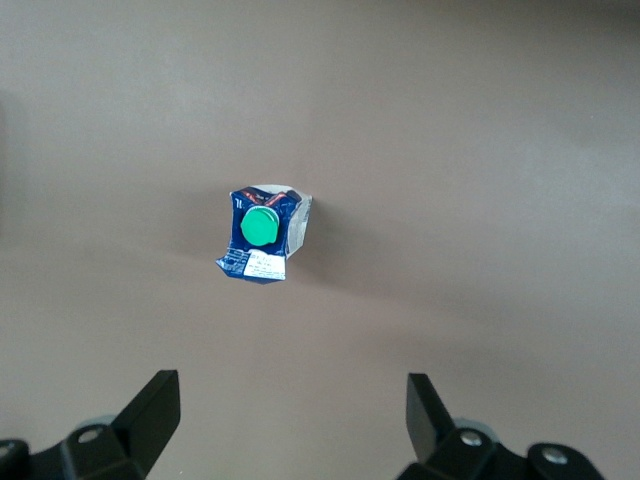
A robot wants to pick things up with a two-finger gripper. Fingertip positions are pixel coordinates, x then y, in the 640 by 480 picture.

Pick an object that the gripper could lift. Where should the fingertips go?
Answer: [[224, 229], [301, 240]]

